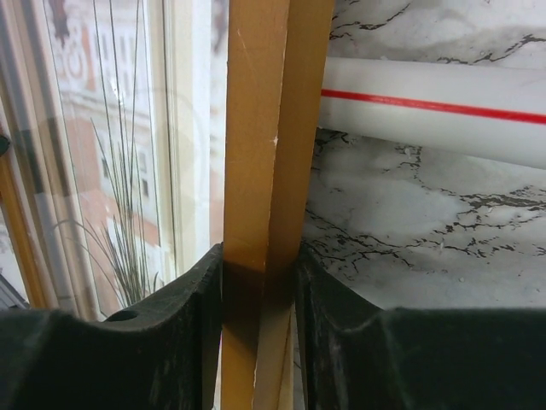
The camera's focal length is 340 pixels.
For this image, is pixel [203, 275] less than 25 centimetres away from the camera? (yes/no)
yes

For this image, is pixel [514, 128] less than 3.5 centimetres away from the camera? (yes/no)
no

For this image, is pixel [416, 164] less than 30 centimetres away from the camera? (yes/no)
yes

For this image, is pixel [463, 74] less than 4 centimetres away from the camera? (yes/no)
no

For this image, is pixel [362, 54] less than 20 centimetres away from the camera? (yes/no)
yes

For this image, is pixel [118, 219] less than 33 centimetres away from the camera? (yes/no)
yes

